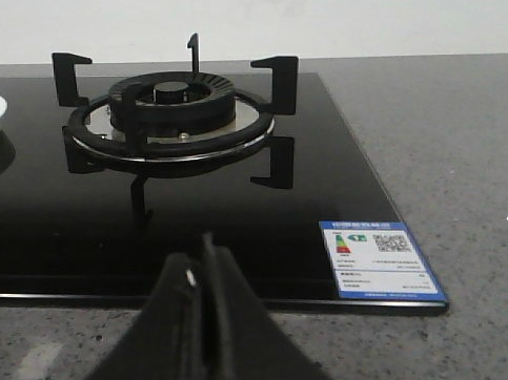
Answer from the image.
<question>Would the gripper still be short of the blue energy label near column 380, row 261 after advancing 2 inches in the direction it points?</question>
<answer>Yep.</answer>
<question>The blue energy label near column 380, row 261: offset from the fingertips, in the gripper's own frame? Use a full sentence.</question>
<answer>Move 8.9 centimetres to the right, 7.0 centimetres down and 12.2 centimetres forward.</answer>
